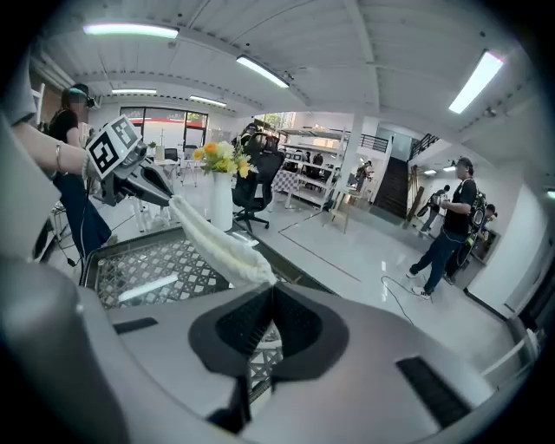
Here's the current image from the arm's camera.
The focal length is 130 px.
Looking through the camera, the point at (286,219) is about 2.34 m away.
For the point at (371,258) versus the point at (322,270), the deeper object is the point at (371,258).
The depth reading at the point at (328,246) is 1.79 m.
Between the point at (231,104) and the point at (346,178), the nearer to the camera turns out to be the point at (346,178).
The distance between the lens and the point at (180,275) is 0.31 m.
